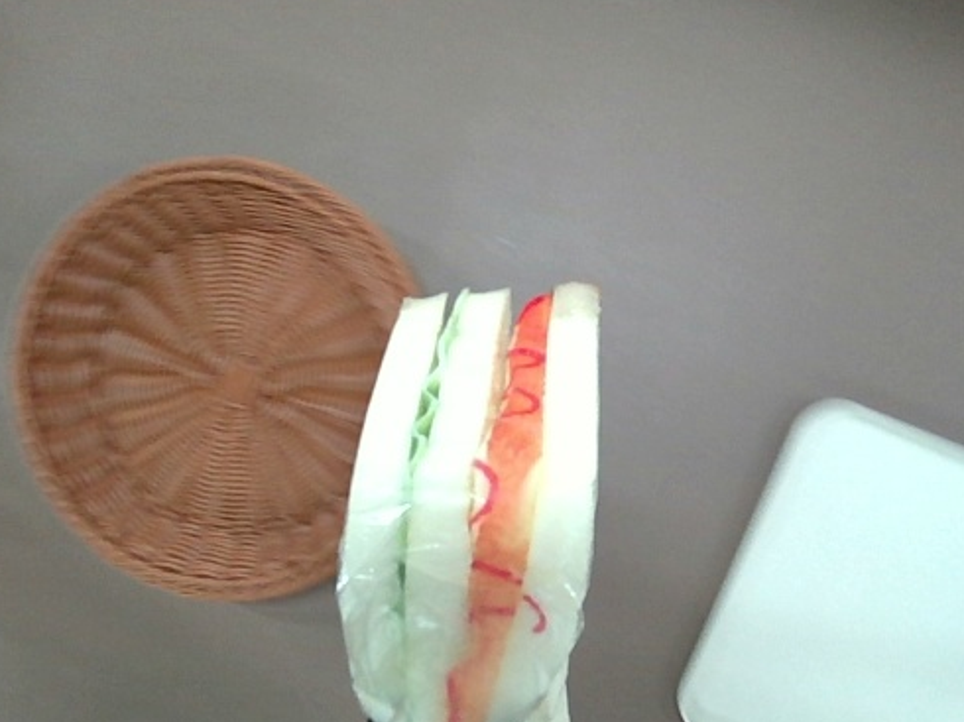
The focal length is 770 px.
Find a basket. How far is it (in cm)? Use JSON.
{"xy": [207, 313], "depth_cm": 54.5}
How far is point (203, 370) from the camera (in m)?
0.548
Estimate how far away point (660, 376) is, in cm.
54.4
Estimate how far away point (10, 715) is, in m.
0.593
